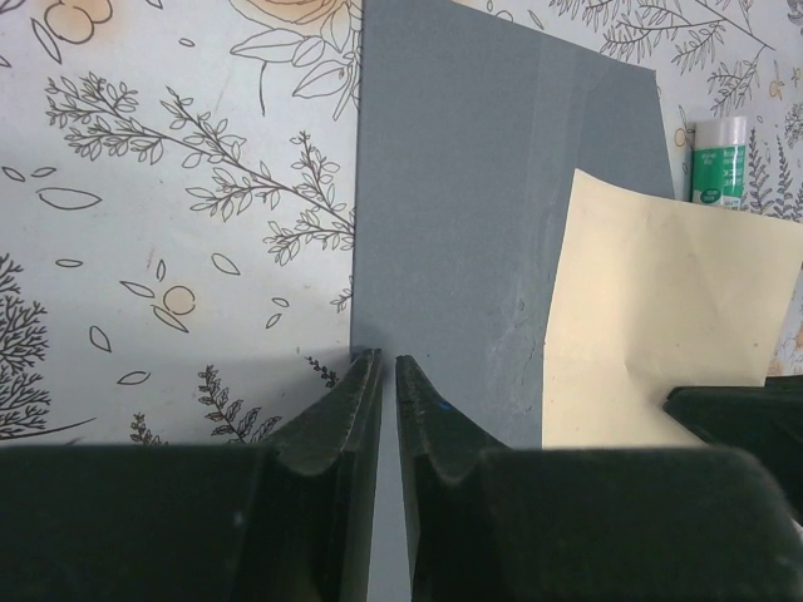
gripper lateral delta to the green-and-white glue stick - right: 14 cm
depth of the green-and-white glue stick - 21 cm
